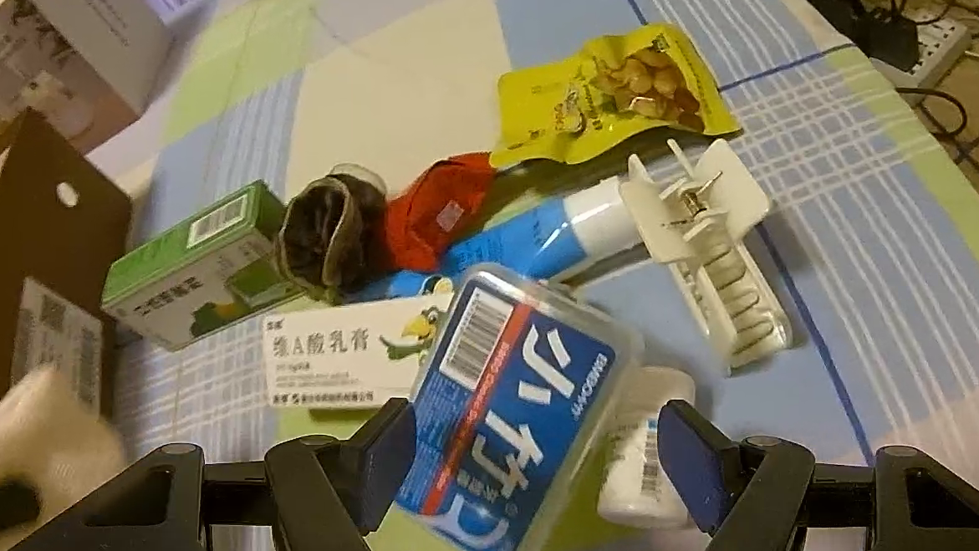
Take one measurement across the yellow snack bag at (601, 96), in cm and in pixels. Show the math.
Real size ≈ 10.0 cm
Edge pixels: (501, 116), (710, 75)
Size in pixels = √((710 - 501)² + (116 - 75)²) = 213 px
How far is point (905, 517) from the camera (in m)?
0.06
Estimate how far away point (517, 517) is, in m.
0.16
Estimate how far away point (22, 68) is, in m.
0.38
